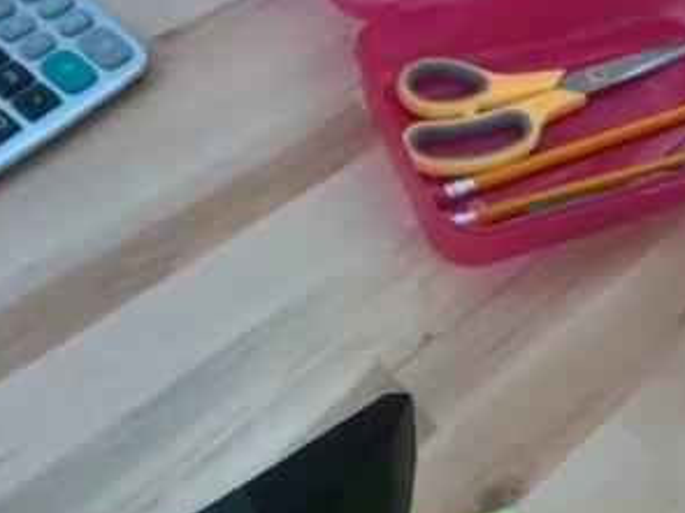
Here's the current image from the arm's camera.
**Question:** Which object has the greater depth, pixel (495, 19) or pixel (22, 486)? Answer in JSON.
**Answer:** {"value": "pixel (495, 19)"}

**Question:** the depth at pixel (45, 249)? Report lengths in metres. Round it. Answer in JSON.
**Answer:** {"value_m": 0.37}

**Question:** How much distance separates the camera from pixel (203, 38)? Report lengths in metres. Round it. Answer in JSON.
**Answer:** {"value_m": 0.44}

